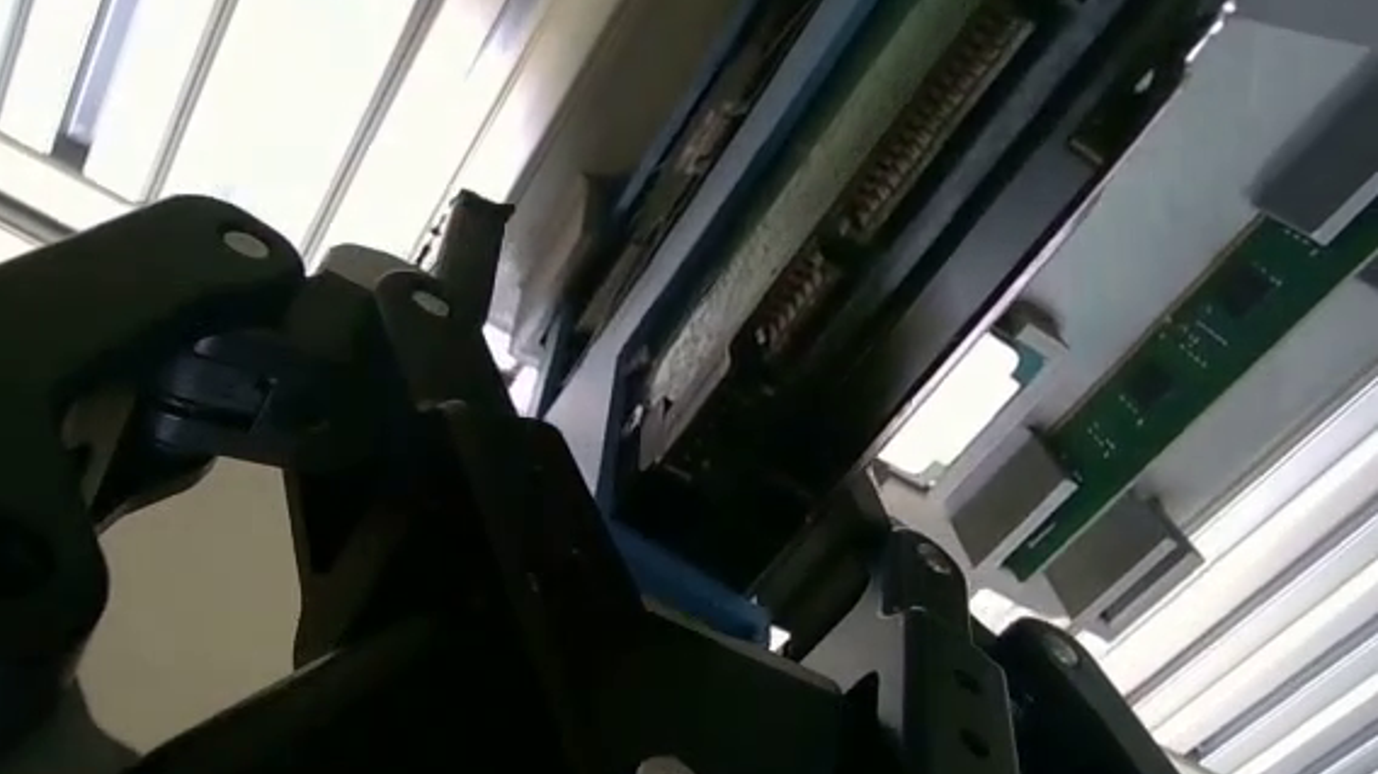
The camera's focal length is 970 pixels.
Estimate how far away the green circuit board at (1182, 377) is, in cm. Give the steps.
Physical span ≈ 2.3 cm
Edge pixels: (1145, 338), (1209, 405)
Span in pixels = √((1209 − 1145)² + (405 − 338)²) = 93 px
Distance = focal length × physical span ÷ span in pixels = 970 × 2.3 ÷ 93 = 24.0 cm
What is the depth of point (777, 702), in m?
0.089
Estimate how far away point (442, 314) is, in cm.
11.3
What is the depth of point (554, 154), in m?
0.232
